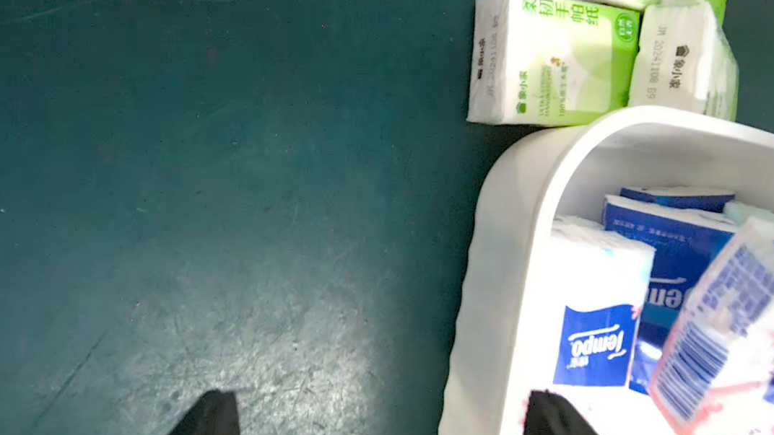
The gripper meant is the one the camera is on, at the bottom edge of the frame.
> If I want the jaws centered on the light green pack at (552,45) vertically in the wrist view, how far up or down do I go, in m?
Up 0.033 meters
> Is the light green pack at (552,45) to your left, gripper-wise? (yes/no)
No
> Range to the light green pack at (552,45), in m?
0.203 meters
